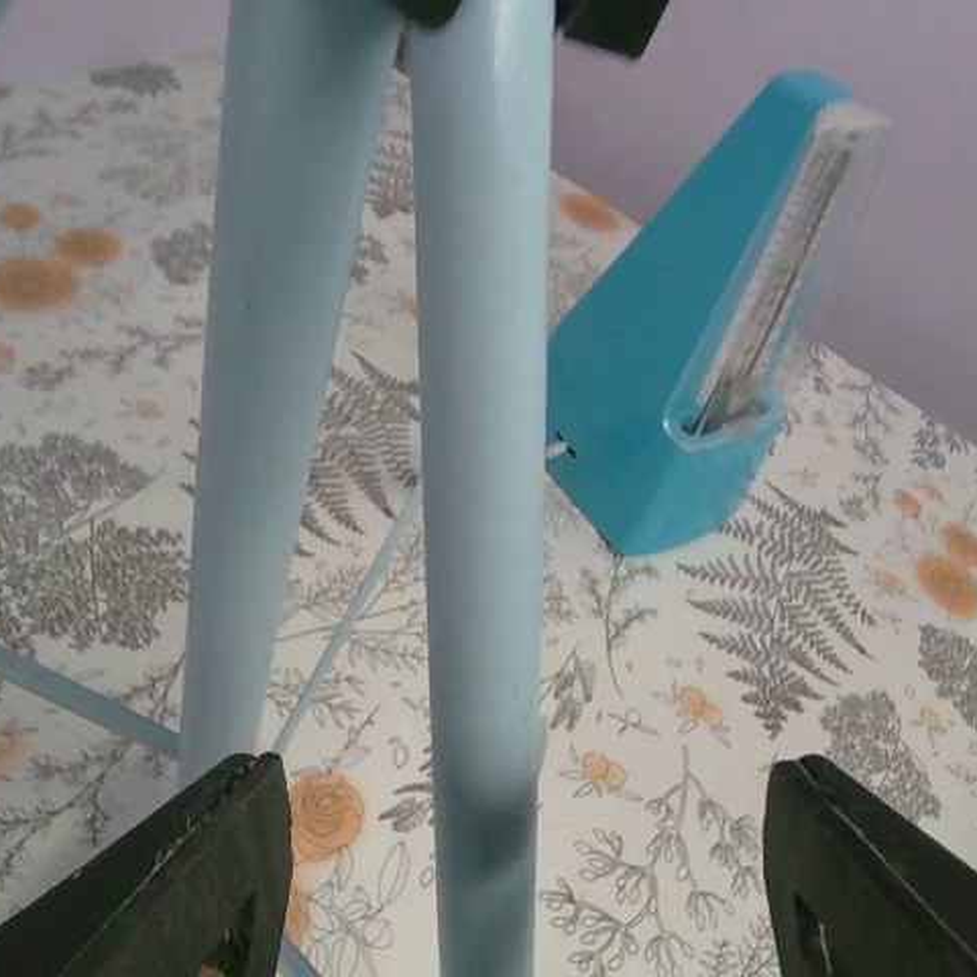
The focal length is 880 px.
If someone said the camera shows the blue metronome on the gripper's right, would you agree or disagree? agree
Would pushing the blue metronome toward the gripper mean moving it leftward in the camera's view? yes
